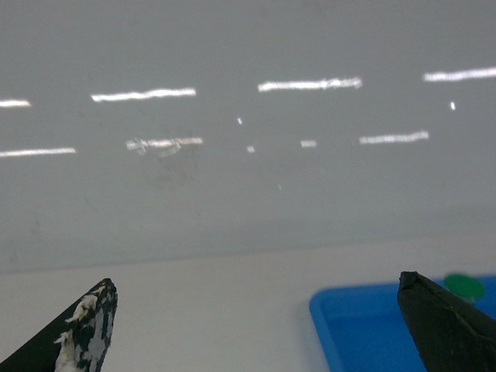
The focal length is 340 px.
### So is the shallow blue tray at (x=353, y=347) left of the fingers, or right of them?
right

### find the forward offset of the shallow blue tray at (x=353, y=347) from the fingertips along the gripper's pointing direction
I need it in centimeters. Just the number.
18.0

